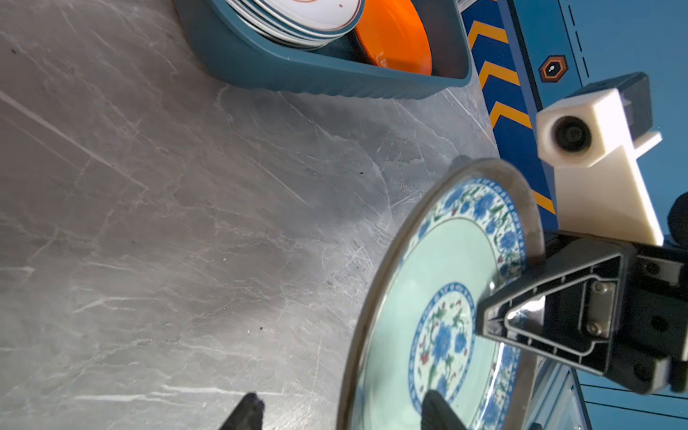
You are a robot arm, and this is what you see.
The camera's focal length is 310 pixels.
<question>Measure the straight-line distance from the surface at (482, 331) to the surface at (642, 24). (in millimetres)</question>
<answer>637 millimetres</answer>
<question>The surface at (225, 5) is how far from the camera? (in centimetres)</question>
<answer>18 centimetres</answer>
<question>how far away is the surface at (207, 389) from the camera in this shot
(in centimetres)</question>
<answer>20 centimetres</answer>
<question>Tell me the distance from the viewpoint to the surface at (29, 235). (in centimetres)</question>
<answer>16 centimetres</answer>
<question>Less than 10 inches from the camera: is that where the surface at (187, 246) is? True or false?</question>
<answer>True</answer>
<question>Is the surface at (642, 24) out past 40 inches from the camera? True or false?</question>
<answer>False</answer>
